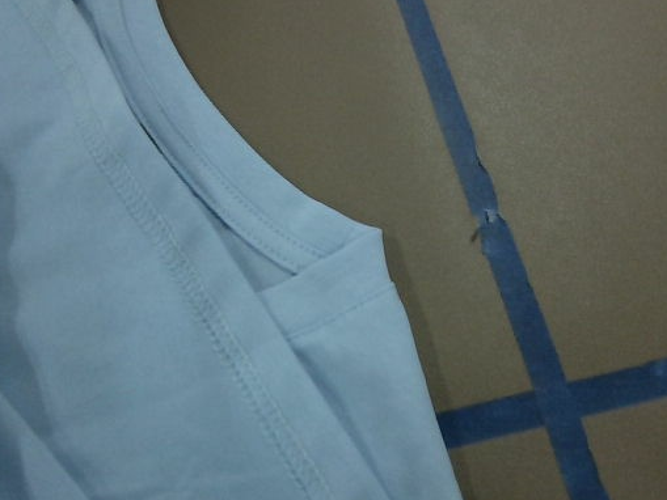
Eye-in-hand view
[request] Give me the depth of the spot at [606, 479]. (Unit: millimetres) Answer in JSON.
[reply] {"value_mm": 158}
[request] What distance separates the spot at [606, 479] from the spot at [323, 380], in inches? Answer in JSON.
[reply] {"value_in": 3.2}
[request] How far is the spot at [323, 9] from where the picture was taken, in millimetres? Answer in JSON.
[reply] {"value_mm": 238}
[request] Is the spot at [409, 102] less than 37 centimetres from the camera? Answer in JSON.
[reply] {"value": true}
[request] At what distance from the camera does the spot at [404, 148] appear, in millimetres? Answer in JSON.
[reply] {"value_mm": 208}
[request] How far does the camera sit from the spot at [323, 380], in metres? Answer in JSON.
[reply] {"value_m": 0.177}
